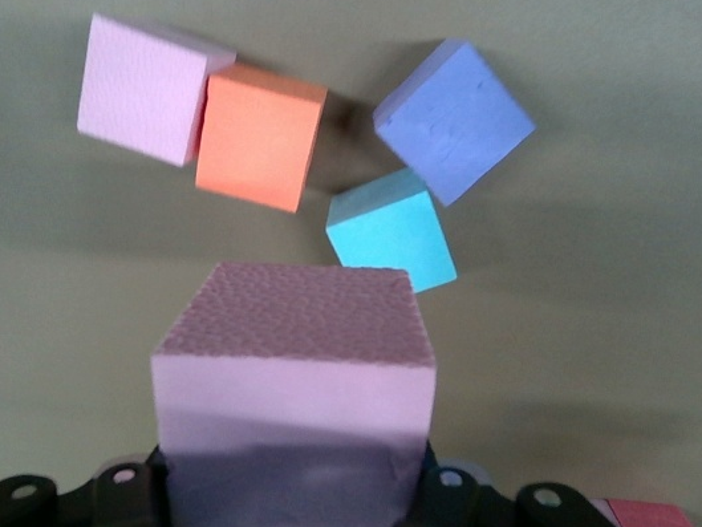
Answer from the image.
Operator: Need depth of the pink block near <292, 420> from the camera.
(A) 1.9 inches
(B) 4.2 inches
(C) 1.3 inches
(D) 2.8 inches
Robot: B
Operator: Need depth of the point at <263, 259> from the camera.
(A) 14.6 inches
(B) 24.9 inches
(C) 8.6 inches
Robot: A
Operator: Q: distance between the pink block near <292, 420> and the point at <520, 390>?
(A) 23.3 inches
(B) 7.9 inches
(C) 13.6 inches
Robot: C
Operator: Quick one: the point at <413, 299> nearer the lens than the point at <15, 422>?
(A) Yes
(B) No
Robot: A
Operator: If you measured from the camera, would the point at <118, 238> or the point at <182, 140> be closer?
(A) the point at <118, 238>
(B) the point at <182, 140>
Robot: B
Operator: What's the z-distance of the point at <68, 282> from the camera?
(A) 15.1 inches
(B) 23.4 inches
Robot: A
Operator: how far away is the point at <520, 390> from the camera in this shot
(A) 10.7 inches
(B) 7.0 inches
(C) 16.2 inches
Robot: C
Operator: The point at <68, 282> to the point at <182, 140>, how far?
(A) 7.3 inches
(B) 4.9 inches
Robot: A
